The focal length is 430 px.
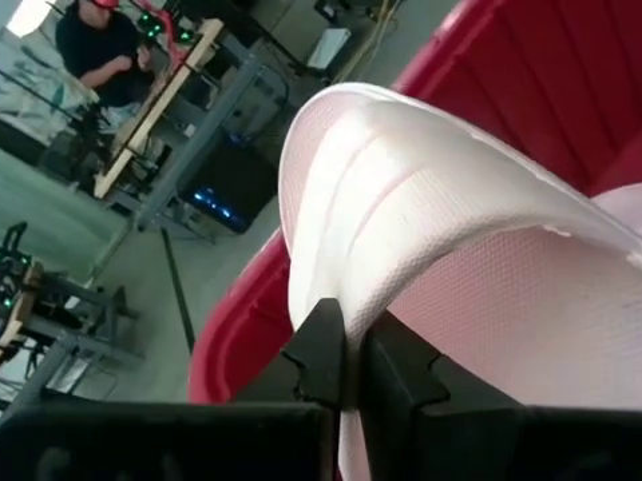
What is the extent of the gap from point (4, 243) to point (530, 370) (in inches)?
168.24

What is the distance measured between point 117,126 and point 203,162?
41.59 inches

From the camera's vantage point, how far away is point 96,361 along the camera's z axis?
3246 millimetres

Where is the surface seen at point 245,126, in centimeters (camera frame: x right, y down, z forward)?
(-59.3, -89.2, 336.4)

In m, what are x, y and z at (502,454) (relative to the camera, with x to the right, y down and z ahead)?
(0.016, 0.019, 0.038)

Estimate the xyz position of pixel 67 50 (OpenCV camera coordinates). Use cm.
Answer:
(-158.5, -119.2, 263.1)

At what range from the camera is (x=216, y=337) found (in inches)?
10.92

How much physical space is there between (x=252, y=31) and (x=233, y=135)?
800 millimetres

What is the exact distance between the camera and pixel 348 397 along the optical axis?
0.092 meters

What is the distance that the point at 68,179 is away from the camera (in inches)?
132.85

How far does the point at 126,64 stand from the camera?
9.037 feet

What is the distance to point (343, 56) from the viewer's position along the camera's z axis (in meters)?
2.977

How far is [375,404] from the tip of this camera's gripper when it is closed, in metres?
0.034

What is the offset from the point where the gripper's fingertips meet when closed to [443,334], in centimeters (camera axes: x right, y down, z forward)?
(3.5, 1.1, 3.6)

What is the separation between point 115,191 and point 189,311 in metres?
0.939

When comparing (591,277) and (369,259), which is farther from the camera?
(591,277)

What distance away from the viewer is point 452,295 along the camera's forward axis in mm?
142

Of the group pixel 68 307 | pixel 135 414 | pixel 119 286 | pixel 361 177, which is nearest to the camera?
pixel 135 414

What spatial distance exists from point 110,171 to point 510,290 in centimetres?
294.8

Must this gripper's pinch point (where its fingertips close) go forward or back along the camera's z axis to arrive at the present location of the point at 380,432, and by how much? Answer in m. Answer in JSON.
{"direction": "back", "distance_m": 0.036}

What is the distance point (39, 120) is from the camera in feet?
11.547

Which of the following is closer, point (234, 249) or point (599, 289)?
point (599, 289)

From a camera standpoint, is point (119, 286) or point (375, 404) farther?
point (119, 286)

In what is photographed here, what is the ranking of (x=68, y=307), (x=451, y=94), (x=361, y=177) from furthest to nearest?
(x=68, y=307) → (x=451, y=94) → (x=361, y=177)

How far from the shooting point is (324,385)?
63 millimetres

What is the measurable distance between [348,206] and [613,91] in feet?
1.039

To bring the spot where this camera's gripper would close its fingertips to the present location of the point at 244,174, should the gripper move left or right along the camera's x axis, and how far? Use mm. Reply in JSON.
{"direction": "left", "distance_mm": 506}
